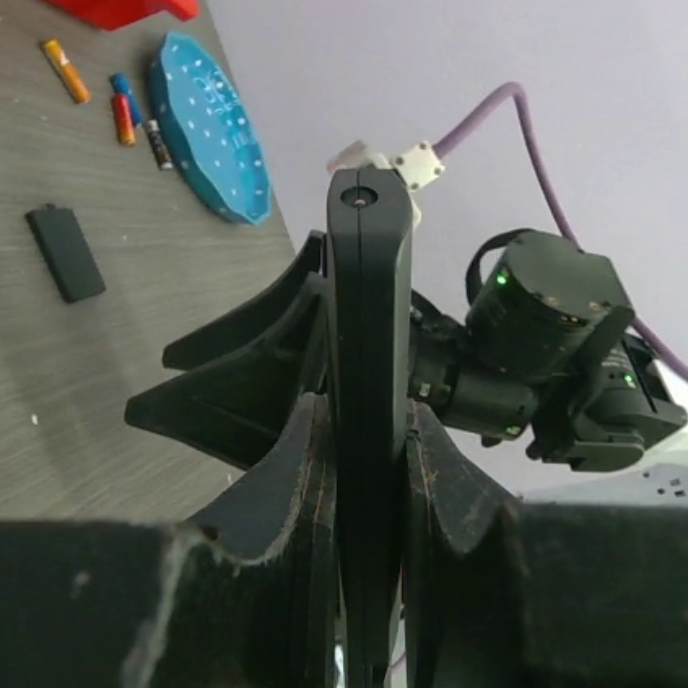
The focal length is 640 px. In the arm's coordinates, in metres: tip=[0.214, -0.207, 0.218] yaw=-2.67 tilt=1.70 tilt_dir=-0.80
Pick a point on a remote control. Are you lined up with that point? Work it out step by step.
Remote control: at (67, 254)
Where the gripper would land if lowered straight down: left of the picture
Gap right in the picture ≈ -0.013 m, after correcting for the viewing angle (in raw pixels, the point is right of the landing spot)
Gap up in the picture ≈ 0.231 m
Picture right, in the arm's axes = (cos(yaw), sin(yaw)) = (cos(-2.67), sin(-2.67)) = (-0.891, -0.454)
Picture up, in the arm's axes = (-sin(yaw), cos(yaw)) = (0.454, -0.891)
Move = gap right × picture right + gap up × picture up = -0.013 × (-0.891, -0.454) + 0.231 × (0.454, -0.891) = (0.116, -0.200) m
Target = tip + move = (0.214, -0.207) + (0.116, -0.200) = (0.330, -0.407) m
Distance to move = √(0.116² + (-0.200)²) = 0.231 m
Lined up (within 0.02 m)? 0.231 ≥ 0.02, so no
